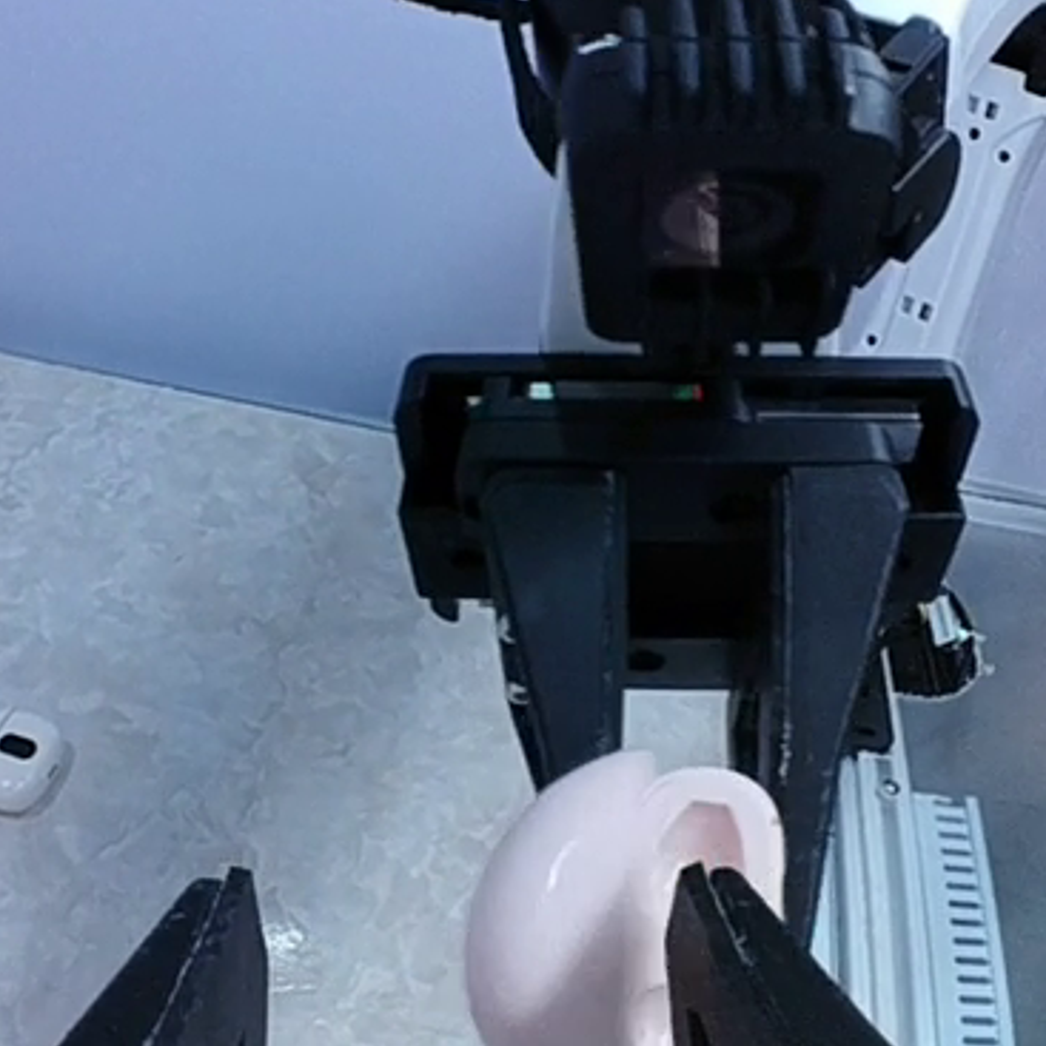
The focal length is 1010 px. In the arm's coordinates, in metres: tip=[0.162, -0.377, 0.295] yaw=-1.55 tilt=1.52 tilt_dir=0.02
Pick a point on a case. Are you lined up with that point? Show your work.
Case: pixel (602, 933)
Spot straight below the gripper: (454, 967)
Error right in the image ≈ 0.016 m
Error up in the image ≈ 0.003 m
Image right, in the arm's axes = (cos(yaw), sin(yaw)) = (cos(-1.55), sin(-1.55)) = (0.021, -1.000)
Image up, in the arm's axes = (-sin(yaw), cos(yaw)) = (1.000, 0.021)
Move = error right × image right + error up × image up = 0.016 × (0.021, -1.000) + 0.003 × (1.000, 0.021) = (0.003, -0.016) m
Target = tip + move = (0.162, -0.377) + (0.003, -0.016) = (0.165, -0.393) m
Distance to move = √(0.003² + (-0.016)²) = 0.016 m
Lined up (within 0.02 m)? 0.016 < 0.02, so yes
